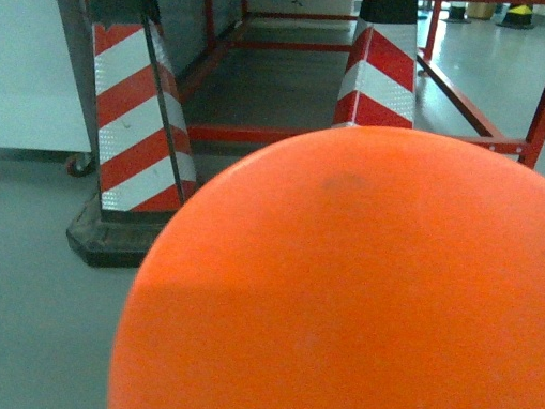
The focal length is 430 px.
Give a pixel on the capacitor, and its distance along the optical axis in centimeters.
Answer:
[376,303], 7.0 centimeters

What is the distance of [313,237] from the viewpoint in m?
0.080

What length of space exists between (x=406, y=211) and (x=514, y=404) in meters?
0.036

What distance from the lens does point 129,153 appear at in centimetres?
93.7

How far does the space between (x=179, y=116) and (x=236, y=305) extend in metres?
0.972

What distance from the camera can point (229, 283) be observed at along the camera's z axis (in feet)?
0.251

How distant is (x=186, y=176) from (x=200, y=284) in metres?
0.964

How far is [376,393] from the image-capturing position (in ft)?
0.204

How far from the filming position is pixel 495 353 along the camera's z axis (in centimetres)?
6.5

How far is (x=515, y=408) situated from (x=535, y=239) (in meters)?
0.031

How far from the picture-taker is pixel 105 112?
897mm

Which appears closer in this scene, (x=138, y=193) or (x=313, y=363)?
(x=313, y=363)

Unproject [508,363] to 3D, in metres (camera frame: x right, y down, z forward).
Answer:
(0.036, 0.024, 0.064)

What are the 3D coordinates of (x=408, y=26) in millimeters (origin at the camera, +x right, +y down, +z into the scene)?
(273, -361, 857)

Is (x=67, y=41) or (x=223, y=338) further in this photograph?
(x=67, y=41)

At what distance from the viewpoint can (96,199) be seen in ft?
3.616

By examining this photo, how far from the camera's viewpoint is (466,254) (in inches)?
2.95
